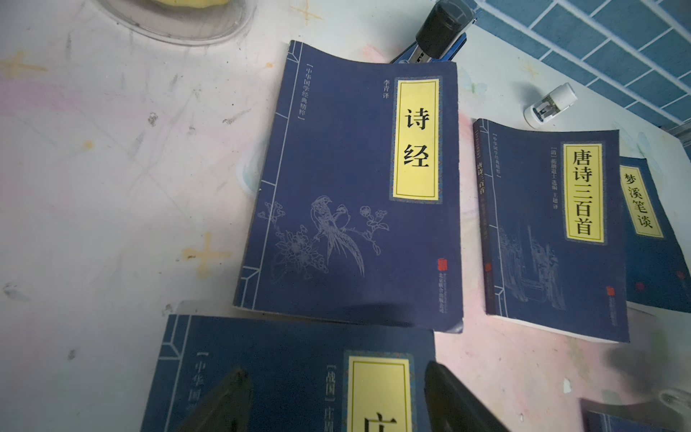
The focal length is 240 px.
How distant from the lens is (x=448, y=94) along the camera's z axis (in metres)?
0.175

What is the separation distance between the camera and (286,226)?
0.140m

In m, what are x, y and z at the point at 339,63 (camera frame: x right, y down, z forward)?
(0.001, -0.121, 0.186)

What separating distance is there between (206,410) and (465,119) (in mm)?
290

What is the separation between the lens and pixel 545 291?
19.8cm

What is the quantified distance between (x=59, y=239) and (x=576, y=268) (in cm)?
35.1

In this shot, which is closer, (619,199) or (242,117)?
(242,117)

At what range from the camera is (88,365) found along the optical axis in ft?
0.340

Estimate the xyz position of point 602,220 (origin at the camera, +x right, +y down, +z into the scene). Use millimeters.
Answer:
(236, -9, 215)

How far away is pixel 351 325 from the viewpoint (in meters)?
0.125

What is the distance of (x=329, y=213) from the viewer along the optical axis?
15.1 centimetres

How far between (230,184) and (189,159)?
0.026 metres

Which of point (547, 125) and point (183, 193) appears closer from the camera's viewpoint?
point (183, 193)

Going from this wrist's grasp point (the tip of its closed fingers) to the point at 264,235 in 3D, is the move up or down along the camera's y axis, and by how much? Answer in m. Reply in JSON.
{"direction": "up", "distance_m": 0.048}

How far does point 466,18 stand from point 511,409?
0.271 metres

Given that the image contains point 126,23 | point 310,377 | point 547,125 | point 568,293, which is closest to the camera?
point 310,377

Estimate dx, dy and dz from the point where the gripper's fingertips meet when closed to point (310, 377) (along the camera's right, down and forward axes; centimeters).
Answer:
(-1.3, 1.5, 2.1)

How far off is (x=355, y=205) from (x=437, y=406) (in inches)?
4.14

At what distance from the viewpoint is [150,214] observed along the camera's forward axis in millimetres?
128

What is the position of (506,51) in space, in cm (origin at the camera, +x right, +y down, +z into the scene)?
(22.2, -22.1, 31.9)

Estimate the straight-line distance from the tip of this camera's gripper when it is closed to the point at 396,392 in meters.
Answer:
0.041

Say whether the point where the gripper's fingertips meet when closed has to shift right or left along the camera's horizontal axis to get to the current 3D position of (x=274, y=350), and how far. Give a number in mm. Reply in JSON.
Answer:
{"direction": "left", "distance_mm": 31}

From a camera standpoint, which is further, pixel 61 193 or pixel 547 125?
pixel 547 125

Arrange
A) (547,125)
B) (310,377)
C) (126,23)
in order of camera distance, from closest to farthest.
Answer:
1. (310,377)
2. (126,23)
3. (547,125)

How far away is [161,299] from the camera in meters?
0.119

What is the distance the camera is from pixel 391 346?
0.401 ft

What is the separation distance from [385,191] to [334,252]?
0.176ft
